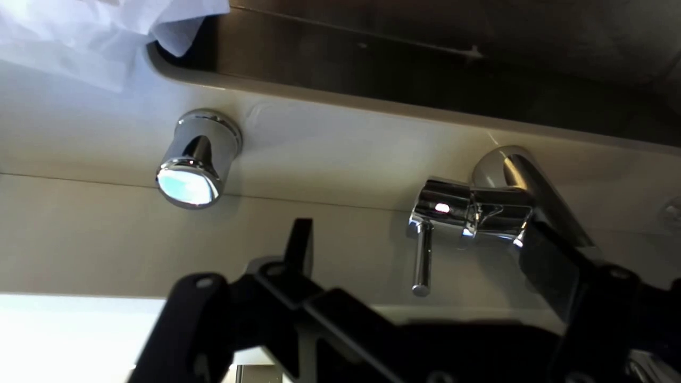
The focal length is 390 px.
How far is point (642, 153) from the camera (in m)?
0.347
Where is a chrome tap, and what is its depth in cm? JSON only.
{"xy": [537, 186], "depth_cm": 29.5}
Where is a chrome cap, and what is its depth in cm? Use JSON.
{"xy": [197, 159], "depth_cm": 24.4}
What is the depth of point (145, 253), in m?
0.269
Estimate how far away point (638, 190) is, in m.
0.379
